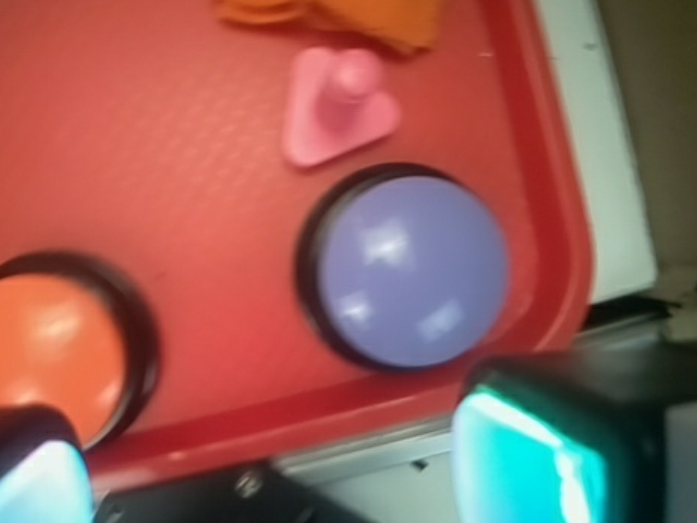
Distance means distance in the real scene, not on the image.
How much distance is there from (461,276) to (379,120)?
0.073 meters

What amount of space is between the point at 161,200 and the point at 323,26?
10.2 centimetres

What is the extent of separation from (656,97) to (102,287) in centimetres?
25.1

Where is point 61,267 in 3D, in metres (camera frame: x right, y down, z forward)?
(-0.110, 0.002, 0.179)

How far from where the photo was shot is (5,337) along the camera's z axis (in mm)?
166

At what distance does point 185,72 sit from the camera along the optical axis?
211 millimetres

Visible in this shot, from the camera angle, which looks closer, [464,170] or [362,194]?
[362,194]

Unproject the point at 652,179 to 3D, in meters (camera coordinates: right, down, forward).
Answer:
(0.142, -0.038, 0.243)

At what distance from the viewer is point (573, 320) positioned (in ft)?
0.727

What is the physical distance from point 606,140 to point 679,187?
38mm

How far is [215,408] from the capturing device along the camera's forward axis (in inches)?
8.49

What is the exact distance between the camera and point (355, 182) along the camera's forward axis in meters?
0.202

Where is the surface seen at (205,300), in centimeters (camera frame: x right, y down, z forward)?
(-6.2, 1.7, 21.4)

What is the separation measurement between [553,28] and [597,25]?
0.077 ft

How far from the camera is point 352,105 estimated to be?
0.574ft

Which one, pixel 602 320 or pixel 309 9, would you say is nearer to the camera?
pixel 309 9

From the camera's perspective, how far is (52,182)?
20.2 cm

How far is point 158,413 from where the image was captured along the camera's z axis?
212 mm

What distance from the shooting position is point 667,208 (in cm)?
23.9

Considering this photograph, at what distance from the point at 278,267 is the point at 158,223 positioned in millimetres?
56
